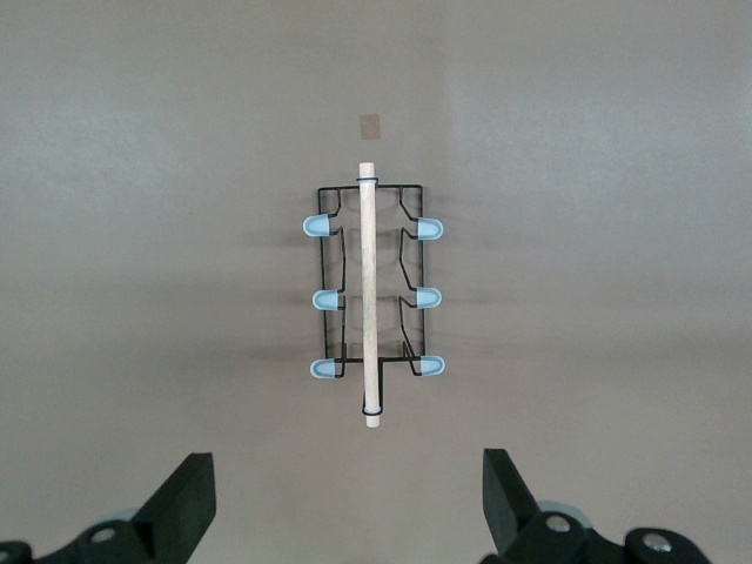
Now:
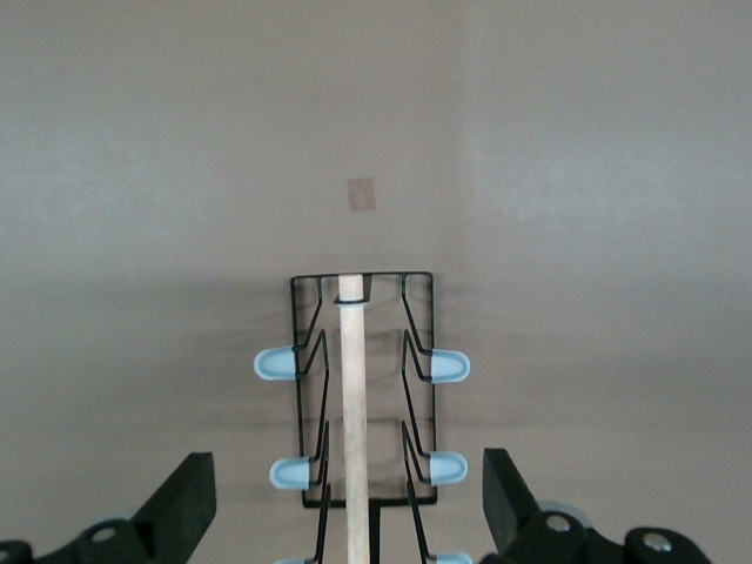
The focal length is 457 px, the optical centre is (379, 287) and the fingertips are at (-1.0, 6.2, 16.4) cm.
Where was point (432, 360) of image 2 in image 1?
[418, 226]
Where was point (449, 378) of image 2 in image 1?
[430, 237]
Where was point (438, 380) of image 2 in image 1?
[423, 238]
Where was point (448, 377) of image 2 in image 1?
[429, 236]
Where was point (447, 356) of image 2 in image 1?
[427, 222]
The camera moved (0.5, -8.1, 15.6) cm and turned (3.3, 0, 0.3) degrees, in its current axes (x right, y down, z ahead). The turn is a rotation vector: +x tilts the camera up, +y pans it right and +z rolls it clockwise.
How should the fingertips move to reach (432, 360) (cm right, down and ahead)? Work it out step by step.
In image 1: (418, 226)
Lens distortion: small
Corrected for the turn = (418, 226) rotated by (-3.3, 0, -0.3) degrees = (418, 252)
Shift in y = 252 - 360 = -108 px
Pixels from centre = 252 - 287 = -35 px
Depth = (focal length * move down - pixels from centre * move ahead) / shift = (457 * (-8.1) - (-35) * 15.6) / (-108) = (-3701.7 - (-546)) / (-108) = -3155.7 / (-108) = 29.2 cm
Right of the camera = (x - centre x) * depth / focal length = (432 - 379) * 29.2 / 457 = 3.4 cm
Down from the camera = (y - centre y) * depth / focal length = (360 - 287) * 29.2 / 457 = 4.7 cm
From the fingertips = (right, down, depth) - fingertips = (3.4, 4.7, 29.2) - (-1.0, 6.2, 16.4) = (4.4, -1.5, 12.8) cm
Would the fingertips close on that exact spot? no
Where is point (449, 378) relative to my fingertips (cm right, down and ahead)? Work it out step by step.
In image 1: (430, 237)
Lens distortion: small
Corrected for the turn = (430, 237) rotated by (-3.3, 0, -0.3) degrees = (430, 263)
Shift in y = 263 - 378 = -115 px
Pixels from centre = 263 - 287 = -24 px
Depth = (focal length * move down - pixels from centre * move ahead) / shift = (457 * (-8.1) - (-24) * 15.6) / (-115) = (-3701.7 - (-374.4)) / (-115) = -3327.3 / (-115) = 28.9 cm
Right of the camera = (x - centre x) * depth / focal length = (449 - 379) * 28.9 / 457 = 4.4 cm
Down from the camera = (y - centre y) * depth / focal length = (378 - 287) * 28.9 / 457 = 5.8 cm
From the fingertips = (right, down, depth) - fingertips = (4.4, 5.8, 28.9) - (-1.0, 6.2, 16.4) = (5.4, -0.4, 12.5) cm
Would the fingertips close on that exact spot? no
